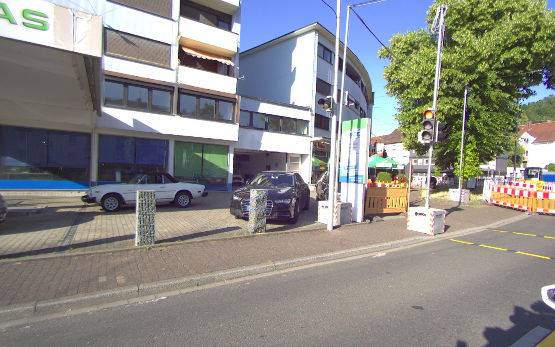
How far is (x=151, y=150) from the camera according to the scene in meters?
15.9

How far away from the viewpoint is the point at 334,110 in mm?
7269

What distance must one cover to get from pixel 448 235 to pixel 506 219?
5.17 meters

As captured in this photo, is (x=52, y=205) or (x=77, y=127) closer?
(x=52, y=205)

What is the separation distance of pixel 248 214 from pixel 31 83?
906 cm

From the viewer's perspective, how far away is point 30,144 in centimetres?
1310

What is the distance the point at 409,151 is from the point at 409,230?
6677 centimetres

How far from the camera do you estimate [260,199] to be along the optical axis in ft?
21.5

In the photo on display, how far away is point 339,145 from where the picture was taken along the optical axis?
30.3 ft

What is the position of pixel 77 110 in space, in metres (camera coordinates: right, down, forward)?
(-9.49, -2.94, 13.40)

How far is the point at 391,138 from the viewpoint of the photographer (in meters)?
75.4

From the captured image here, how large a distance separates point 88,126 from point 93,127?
0.75ft

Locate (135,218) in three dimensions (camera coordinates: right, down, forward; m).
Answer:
(-2.67, 0.76, 5.25)

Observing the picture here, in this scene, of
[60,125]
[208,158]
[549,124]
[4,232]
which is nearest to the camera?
[4,232]

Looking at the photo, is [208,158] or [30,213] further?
[208,158]

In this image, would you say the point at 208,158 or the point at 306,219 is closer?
the point at 306,219

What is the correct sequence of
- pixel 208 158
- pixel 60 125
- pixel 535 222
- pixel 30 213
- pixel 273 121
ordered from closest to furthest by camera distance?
pixel 30 213 → pixel 535 222 → pixel 60 125 → pixel 208 158 → pixel 273 121

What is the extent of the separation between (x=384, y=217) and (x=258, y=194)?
519 centimetres

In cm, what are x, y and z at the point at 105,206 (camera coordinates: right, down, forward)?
(-561, 96, 916)

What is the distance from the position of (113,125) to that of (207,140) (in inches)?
199

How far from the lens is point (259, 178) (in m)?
10.2

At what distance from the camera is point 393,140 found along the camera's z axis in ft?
242

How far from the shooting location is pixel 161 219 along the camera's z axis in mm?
7778
